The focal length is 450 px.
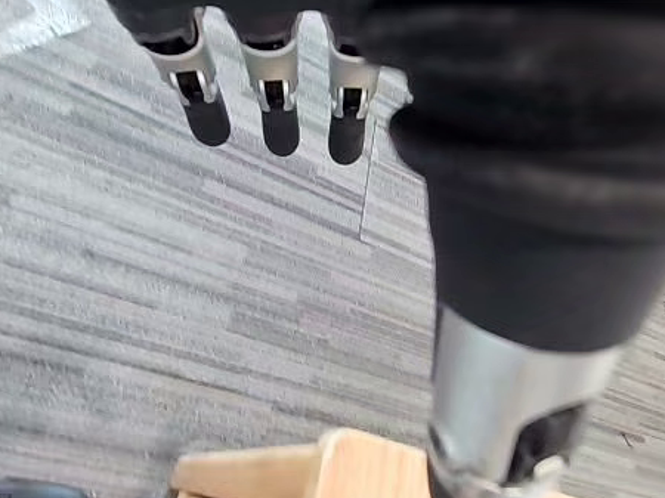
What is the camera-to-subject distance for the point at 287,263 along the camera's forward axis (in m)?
0.723

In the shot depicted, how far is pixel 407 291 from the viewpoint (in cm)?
81.9

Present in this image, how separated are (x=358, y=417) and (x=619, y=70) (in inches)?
27.70

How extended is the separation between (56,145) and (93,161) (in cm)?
4.9

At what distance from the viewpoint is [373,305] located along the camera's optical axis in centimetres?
77.3

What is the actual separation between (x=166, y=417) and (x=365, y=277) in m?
0.382

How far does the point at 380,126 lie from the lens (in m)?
0.937

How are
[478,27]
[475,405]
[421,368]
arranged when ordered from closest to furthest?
1. [478,27]
2. [475,405]
3. [421,368]

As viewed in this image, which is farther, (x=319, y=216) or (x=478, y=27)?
(x=319, y=216)

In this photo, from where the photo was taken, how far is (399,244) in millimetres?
849

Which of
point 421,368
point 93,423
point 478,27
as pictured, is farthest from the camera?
point 421,368

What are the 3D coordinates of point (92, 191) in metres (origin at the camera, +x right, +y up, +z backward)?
(-0.335, 0.080, -0.614)

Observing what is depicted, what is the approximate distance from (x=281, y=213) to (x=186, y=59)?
0.618m

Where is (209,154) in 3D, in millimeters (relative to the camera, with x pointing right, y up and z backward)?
(-204, 155, -722)

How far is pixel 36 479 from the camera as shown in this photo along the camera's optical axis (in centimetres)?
49.3

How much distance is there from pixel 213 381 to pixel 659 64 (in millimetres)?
630

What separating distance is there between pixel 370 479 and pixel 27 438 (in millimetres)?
452

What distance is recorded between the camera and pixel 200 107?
6.32 inches

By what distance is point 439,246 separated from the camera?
0.207ft

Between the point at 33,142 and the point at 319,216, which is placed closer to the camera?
the point at 33,142

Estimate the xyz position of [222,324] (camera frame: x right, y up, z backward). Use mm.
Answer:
(-159, -107, -637)

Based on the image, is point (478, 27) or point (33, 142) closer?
point (478, 27)

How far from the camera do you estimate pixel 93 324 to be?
561 millimetres
